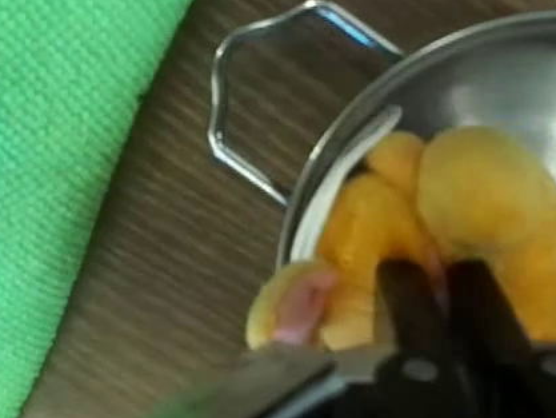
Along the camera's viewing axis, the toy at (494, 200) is 0.163 meters out.
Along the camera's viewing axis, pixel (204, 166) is 0.212 meters out.
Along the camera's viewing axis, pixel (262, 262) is 0.218 meters out.
